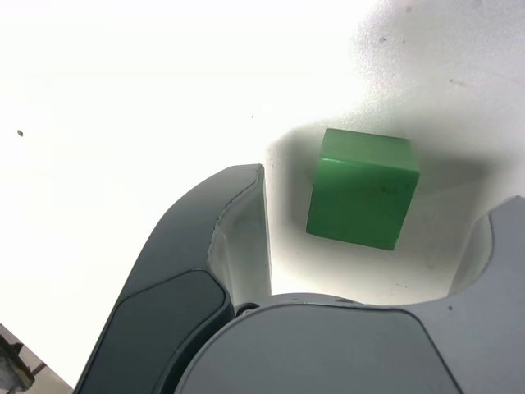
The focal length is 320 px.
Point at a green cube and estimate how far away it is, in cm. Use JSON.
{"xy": [367, 176], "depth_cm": 13.0}
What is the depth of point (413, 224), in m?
0.175
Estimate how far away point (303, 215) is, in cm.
19.2
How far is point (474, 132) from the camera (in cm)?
14.6
